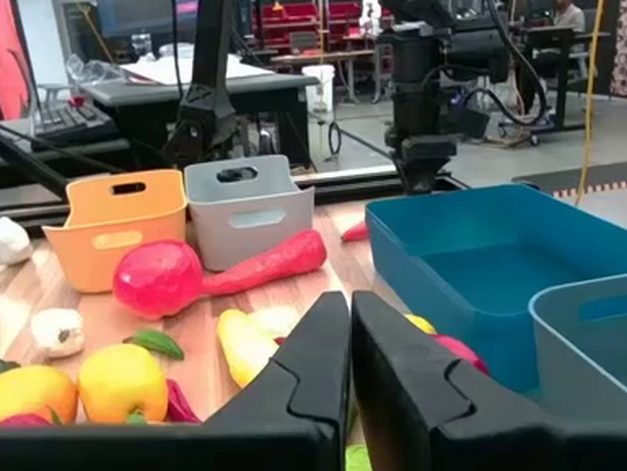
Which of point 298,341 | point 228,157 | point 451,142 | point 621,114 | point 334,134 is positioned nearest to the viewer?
point 298,341

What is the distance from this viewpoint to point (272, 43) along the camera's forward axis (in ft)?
16.516

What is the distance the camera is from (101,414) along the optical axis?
316 mm

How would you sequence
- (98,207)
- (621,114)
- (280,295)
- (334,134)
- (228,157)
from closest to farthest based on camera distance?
(280,295), (98,207), (228,157), (334,134), (621,114)

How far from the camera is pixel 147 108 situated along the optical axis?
1035 millimetres

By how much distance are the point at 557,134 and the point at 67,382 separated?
5.537 metres

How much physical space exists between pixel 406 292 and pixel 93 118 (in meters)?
0.843

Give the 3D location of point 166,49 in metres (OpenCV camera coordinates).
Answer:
(-0.390, -0.493, 1.391)

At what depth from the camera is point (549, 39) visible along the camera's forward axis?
4677 mm

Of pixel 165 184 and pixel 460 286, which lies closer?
pixel 460 286

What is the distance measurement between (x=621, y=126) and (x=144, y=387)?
6008 mm

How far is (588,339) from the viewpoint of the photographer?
35.0 centimetres

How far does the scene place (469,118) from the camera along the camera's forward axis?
2.116 feet

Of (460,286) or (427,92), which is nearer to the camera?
(460,286)

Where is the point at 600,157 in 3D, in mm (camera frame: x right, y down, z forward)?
(2317, -635, 4331)

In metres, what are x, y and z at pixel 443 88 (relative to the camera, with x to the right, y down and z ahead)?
(0.153, -0.173, 0.629)

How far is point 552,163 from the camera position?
4151mm

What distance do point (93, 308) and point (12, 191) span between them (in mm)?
599

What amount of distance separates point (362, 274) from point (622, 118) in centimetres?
623.7

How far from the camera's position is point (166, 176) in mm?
713

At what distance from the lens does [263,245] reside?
0.542 metres

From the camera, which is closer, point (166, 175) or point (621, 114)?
point (166, 175)

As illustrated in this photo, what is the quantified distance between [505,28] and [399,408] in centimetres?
60.2
